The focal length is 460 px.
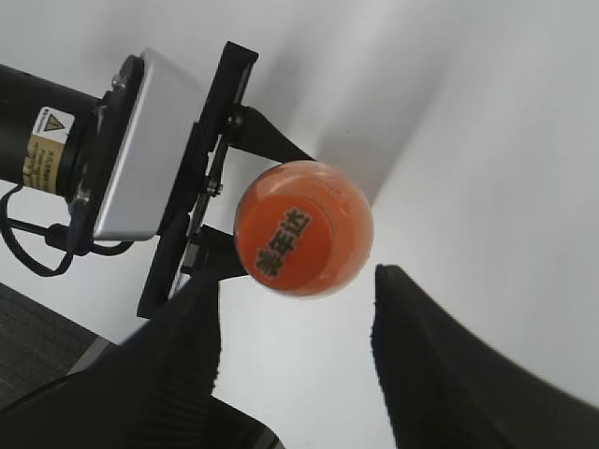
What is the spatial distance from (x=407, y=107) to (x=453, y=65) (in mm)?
46

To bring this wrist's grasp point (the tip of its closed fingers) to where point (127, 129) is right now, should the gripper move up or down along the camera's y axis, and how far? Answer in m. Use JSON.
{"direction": "up", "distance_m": 0.053}

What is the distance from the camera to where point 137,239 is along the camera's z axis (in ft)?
0.584

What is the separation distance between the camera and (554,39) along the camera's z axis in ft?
1.129

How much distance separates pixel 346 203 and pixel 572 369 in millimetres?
288

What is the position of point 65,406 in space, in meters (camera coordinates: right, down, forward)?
(-0.033, 0.028, 0.065)

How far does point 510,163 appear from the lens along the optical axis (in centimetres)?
35.1

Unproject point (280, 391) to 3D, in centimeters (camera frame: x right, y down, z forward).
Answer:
(-1.8, 15.3, 38.2)

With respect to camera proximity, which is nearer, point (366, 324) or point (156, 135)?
point (156, 135)

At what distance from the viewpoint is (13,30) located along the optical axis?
399 mm

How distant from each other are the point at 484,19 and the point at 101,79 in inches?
12.27

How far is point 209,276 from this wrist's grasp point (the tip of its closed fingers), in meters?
0.025

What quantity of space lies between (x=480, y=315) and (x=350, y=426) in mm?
138

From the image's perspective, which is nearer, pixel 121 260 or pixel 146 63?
pixel 146 63

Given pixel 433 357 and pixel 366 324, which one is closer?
pixel 433 357

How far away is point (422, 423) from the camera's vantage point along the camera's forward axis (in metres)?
0.082

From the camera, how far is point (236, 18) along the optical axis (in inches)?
14.74

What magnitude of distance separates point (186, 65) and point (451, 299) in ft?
0.935

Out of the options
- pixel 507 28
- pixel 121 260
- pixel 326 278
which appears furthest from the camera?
pixel 121 260

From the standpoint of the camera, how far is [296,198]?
159 millimetres

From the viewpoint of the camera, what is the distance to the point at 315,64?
36.8 cm

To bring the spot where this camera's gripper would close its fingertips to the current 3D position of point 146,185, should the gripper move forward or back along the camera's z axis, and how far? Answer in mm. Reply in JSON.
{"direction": "forward", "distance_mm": 47}

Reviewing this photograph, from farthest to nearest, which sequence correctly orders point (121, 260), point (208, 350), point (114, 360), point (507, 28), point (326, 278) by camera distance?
1. point (121, 260)
2. point (507, 28)
3. point (326, 278)
4. point (208, 350)
5. point (114, 360)

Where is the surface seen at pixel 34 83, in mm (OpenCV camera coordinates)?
(-130, -60, 224)

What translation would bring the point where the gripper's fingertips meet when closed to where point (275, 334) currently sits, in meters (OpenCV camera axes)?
(-0.020, 0.080, 0.259)

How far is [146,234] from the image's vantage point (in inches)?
6.94

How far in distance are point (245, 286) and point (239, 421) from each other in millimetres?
114
